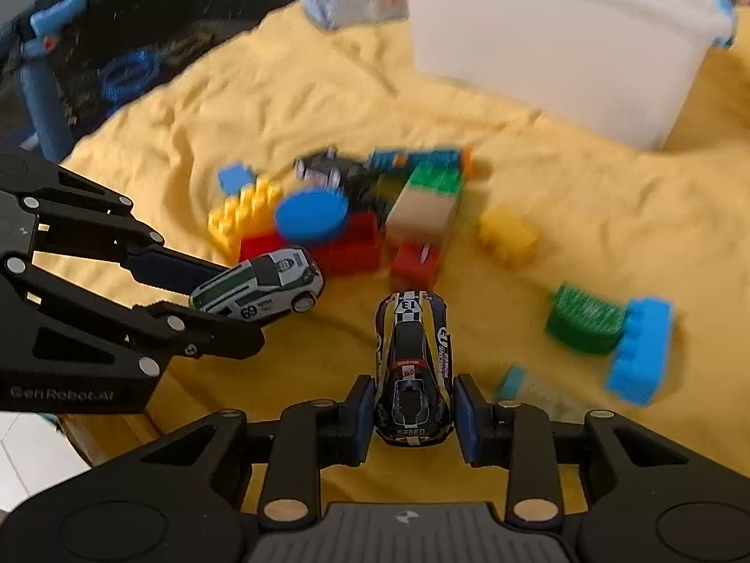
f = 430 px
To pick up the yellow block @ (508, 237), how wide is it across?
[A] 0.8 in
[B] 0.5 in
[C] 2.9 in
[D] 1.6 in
[D] 1.6 in
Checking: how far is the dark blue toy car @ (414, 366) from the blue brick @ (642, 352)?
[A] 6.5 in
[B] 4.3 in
[B] 4.3 in
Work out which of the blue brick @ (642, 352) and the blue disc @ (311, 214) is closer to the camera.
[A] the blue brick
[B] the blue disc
[A] the blue brick
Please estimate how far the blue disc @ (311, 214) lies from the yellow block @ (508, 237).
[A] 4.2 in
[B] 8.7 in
[A] 4.2 in
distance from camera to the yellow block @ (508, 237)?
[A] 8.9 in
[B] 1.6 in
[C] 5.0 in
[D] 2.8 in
[A] 8.9 in
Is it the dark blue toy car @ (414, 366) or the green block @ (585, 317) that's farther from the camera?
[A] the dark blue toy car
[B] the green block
[B] the green block
